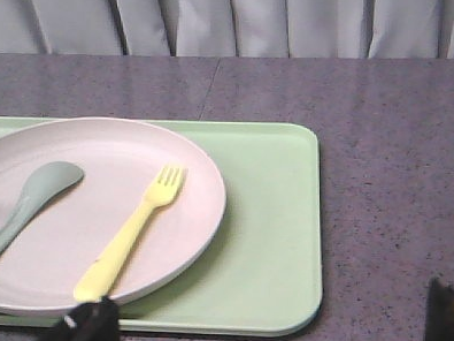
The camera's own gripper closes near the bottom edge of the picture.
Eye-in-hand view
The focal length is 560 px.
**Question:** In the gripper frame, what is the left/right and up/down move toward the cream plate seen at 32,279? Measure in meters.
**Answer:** The sideways and vertical offset from the gripper's axis to the cream plate seen at 32,279 is 0.166 m left and 0.137 m down.

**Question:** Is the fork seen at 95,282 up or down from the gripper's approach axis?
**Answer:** In the gripper's frame, the vertical direction toward the fork seen at 95,282 is down.

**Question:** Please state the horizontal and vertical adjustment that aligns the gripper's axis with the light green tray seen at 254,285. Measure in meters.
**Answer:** It's 0.007 m left and 0.139 m down in the gripper's frame.

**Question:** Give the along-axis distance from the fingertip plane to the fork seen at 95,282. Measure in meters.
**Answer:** Approximately 0.248 m.

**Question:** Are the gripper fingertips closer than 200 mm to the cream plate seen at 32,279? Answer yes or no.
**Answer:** No.

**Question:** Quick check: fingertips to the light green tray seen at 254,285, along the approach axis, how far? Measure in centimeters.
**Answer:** Still 25.4 cm.

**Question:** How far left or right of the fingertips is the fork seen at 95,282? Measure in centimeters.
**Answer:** I'd say 11.8 cm left.

